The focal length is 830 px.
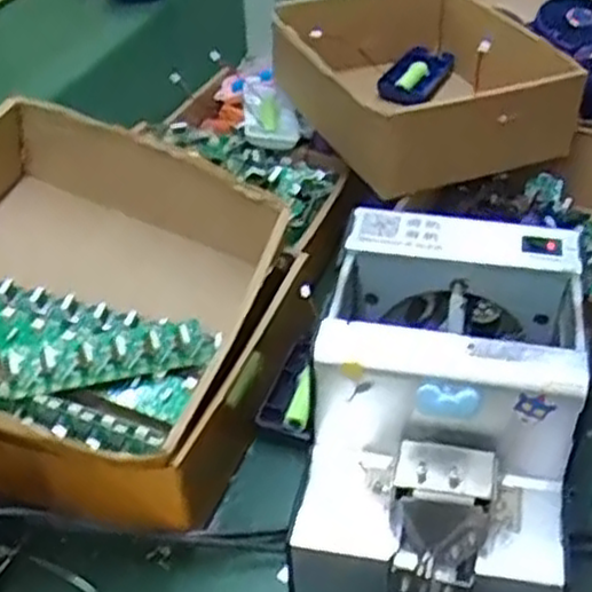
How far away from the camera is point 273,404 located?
53.2cm

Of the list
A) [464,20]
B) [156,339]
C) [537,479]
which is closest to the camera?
[537,479]

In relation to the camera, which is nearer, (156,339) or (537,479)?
(537,479)

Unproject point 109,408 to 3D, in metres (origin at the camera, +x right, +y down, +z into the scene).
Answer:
(-0.107, 0.064, 0.480)

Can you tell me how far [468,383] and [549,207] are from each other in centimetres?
37.1

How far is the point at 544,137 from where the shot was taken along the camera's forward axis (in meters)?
0.614

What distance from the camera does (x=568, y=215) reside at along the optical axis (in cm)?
67.1

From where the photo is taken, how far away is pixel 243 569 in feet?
1.464

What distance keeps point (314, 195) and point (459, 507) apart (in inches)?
13.80

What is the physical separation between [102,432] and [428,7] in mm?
486

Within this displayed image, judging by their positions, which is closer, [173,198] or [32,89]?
[173,198]

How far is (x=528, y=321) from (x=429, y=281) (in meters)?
0.058

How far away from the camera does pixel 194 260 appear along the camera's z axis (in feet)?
1.945

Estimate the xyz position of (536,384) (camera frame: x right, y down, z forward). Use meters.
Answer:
(0.106, 0.039, 0.359)

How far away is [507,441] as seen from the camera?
1.236 ft

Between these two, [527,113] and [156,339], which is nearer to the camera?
[156,339]

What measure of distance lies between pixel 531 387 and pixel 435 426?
0.167 ft

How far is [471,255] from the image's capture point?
1.393 ft

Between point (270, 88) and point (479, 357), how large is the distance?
0.435 meters

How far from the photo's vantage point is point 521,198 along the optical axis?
2.282 feet

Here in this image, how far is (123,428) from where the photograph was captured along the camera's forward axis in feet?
1.521

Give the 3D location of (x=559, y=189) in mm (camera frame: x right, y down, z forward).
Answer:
(223, -90, 694)

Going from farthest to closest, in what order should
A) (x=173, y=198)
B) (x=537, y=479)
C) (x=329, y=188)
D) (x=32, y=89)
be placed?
(x=32, y=89)
(x=329, y=188)
(x=173, y=198)
(x=537, y=479)
